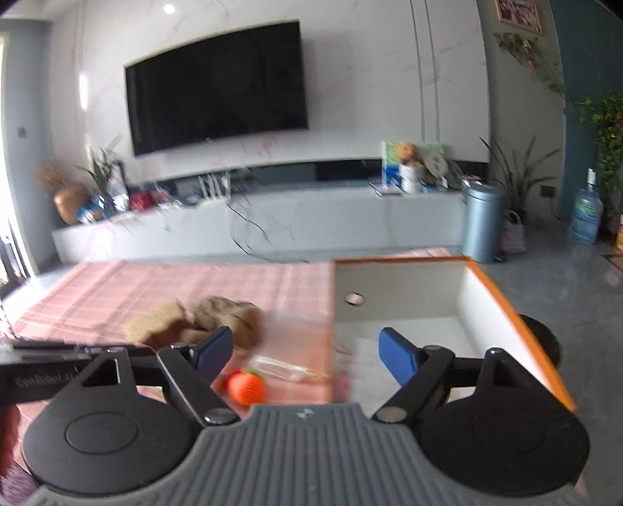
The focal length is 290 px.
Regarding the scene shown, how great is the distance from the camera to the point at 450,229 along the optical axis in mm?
1607

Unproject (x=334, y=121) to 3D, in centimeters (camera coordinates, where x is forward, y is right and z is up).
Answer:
(161.7, 16.4, 84.9)

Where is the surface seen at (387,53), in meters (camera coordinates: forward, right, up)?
(1.385, 0.480, 1.259)

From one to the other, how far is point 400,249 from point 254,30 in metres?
1.57

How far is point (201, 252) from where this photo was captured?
1.79 metres

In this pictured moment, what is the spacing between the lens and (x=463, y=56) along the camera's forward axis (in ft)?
4.31

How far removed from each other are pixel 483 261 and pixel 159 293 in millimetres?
1565

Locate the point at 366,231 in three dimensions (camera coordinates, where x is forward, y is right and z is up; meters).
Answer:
(1.659, 0.337, 0.181)

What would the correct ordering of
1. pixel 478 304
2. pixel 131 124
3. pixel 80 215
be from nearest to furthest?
pixel 478 304
pixel 131 124
pixel 80 215

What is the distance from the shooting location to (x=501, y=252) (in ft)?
4.80

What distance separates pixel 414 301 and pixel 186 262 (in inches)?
62.26

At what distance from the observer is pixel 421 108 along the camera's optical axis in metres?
1.53

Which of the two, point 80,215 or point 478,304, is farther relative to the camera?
point 80,215

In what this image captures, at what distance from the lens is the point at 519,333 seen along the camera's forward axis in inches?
9.74

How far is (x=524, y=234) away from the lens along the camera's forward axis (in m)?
1.67

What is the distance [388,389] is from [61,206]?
257.7 cm

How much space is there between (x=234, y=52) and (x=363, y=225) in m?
1.30

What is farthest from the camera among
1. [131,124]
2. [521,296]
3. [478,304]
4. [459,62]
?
[131,124]

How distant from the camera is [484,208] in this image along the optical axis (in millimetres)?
1315

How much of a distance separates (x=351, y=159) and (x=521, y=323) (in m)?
1.65

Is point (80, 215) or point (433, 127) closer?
point (433, 127)

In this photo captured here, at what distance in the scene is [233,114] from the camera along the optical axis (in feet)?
5.05

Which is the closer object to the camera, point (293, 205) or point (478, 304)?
point (478, 304)
